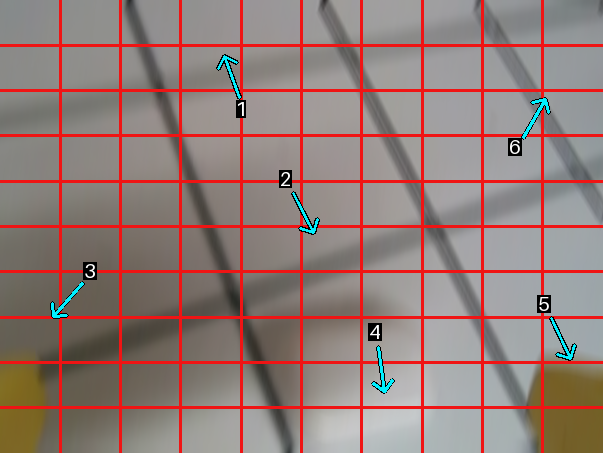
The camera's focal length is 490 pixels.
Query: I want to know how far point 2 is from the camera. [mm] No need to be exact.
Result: 212 mm
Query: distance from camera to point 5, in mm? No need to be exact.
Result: 227 mm
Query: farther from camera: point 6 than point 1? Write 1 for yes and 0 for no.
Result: 1
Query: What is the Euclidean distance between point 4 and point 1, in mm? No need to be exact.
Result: 166 mm
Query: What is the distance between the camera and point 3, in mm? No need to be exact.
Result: 173 mm
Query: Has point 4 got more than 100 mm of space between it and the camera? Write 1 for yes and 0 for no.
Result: 1
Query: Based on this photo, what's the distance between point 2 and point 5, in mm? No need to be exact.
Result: 131 mm
